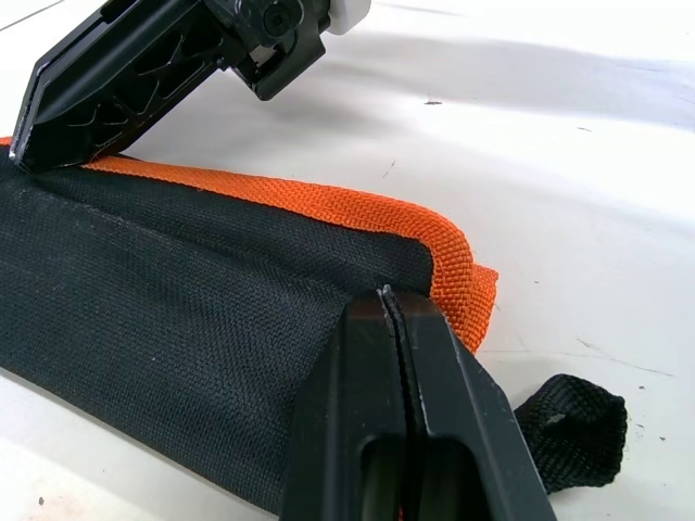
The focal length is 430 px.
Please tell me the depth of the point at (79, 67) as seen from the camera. About 11.7 centimetres.
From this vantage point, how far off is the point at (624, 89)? About 18.5 centimetres.
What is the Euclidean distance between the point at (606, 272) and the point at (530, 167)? About 4.8 centimetres.
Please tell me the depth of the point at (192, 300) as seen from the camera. About 10.1 centimetres.
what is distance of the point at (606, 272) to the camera About 12.0 centimetres.
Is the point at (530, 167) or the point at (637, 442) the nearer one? The point at (637, 442).
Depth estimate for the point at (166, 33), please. About 11.8 centimetres.
